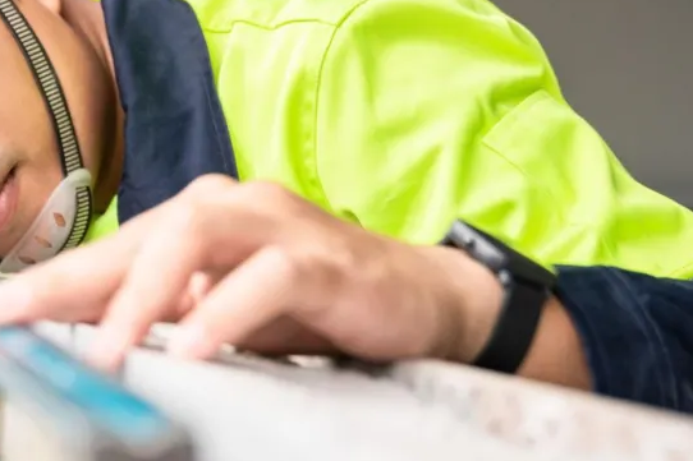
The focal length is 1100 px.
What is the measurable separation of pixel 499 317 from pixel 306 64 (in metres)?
0.62

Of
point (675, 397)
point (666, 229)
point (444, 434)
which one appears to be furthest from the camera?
point (666, 229)

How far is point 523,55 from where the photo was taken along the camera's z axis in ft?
4.48

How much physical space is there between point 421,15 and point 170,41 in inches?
14.7

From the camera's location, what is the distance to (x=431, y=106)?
1.31 meters

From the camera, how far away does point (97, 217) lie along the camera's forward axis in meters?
1.73

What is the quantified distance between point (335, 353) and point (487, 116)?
573 millimetres

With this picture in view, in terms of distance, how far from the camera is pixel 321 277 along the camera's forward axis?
673mm

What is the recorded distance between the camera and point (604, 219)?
118 cm

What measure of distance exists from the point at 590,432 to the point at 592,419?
0.01 metres

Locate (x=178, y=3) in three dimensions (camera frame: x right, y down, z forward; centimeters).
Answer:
(-24, -33, 157)

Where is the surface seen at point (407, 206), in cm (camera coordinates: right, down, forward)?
(7, -3, 132)

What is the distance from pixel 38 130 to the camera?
4.86 feet

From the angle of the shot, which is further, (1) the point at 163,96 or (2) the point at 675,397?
(1) the point at 163,96

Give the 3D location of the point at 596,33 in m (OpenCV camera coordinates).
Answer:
(1.01, -0.80, 4.65)

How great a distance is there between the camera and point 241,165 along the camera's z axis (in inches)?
59.0

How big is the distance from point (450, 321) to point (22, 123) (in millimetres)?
866

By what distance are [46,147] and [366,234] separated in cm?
85

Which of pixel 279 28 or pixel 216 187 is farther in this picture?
pixel 279 28

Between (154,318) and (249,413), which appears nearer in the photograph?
(249,413)

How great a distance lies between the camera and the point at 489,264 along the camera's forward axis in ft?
2.77

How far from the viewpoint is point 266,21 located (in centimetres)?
152

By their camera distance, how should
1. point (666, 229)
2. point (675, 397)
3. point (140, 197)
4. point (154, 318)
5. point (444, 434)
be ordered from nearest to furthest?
point (444, 434), point (154, 318), point (675, 397), point (666, 229), point (140, 197)
